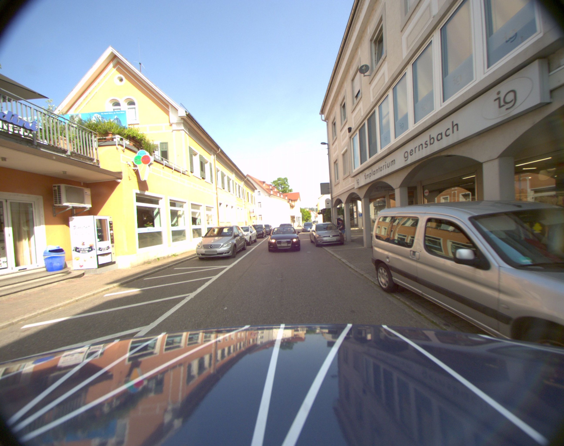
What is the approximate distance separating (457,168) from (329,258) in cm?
580

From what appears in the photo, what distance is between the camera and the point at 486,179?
13.0 ft

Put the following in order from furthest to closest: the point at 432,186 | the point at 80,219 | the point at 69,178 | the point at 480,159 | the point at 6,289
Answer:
the point at 432,186 > the point at 80,219 > the point at 69,178 > the point at 6,289 > the point at 480,159

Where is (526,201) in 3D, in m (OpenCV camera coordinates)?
(12.17, -1.19, 9.92)

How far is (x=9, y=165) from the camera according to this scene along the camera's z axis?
5.03 meters

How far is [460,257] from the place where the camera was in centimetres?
303

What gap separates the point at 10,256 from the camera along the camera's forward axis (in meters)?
5.44

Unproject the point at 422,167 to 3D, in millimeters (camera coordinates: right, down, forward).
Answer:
(4050, -1684, 5751)

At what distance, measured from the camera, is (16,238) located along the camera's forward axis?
589 cm

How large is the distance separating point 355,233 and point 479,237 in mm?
20796

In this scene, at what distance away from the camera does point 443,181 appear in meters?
8.81

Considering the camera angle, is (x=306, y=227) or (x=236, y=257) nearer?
(x=236, y=257)

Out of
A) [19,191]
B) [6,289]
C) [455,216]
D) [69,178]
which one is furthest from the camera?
[69,178]

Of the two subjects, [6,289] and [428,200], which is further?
[428,200]

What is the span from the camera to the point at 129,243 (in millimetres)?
7818

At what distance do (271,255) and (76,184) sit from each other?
27.2ft

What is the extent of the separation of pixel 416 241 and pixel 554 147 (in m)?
5.77

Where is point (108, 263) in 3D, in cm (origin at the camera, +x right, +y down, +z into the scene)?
(-641, 140, 725)

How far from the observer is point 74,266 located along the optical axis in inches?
266

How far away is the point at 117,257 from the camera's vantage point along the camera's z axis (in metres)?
7.58

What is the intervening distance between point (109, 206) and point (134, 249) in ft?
6.08

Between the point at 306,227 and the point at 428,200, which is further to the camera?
the point at 306,227

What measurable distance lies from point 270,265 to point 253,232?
8535mm
